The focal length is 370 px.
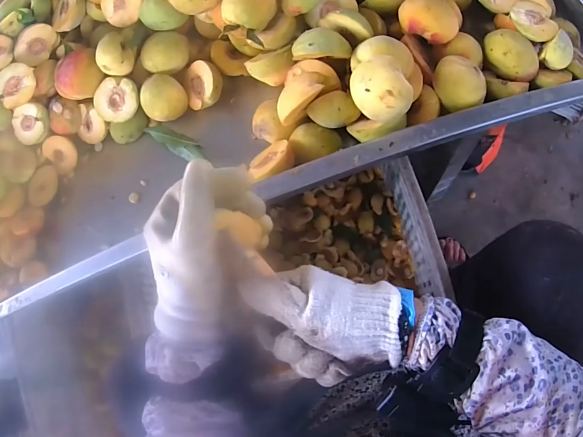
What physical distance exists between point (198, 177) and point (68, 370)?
61.1 centimetres

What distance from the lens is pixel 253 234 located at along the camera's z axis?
29.0 centimetres

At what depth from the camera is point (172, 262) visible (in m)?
0.249

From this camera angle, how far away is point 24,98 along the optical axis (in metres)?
0.363

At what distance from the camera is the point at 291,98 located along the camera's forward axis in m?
0.332

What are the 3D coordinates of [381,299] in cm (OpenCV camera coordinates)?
(6.4, 5.5, 25.0)

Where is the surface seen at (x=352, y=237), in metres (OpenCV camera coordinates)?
(0.106, 0.031, 0.637)

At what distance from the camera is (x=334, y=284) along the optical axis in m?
0.262

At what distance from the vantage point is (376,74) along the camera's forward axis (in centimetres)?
28.9

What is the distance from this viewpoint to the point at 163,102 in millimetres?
393

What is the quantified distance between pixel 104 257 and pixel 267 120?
0.226m

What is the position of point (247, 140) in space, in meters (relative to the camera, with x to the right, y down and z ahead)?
(-0.051, -0.093, 0.430)

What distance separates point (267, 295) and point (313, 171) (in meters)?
0.124

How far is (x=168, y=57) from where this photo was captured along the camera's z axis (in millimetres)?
378

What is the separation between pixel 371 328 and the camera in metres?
0.241
